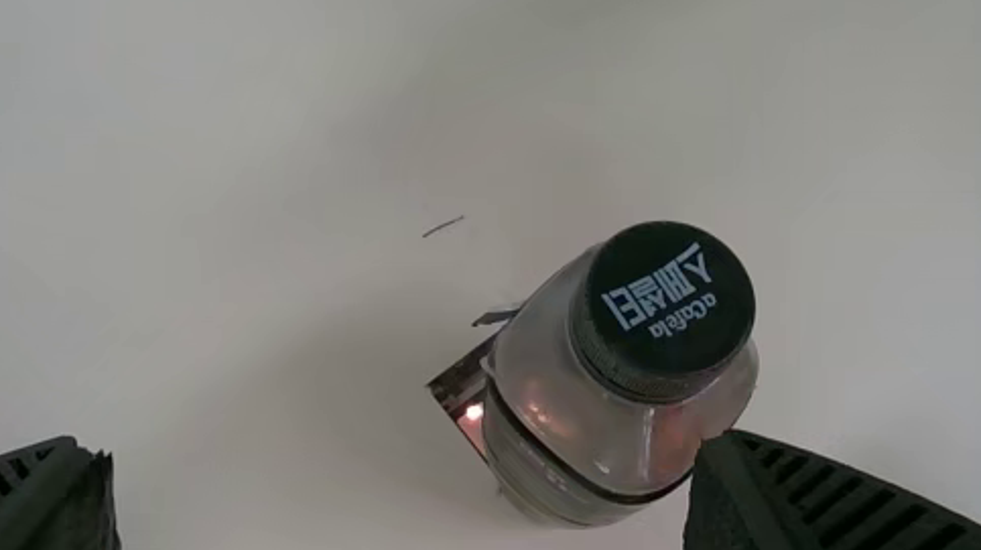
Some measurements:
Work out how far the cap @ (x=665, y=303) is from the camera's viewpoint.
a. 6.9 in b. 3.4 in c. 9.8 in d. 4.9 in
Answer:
a
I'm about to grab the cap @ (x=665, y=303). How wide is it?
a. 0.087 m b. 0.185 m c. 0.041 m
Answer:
c
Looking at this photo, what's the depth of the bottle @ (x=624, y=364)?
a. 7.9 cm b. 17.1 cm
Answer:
b
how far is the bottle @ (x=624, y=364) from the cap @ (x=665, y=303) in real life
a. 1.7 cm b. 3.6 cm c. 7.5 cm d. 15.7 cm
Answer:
a
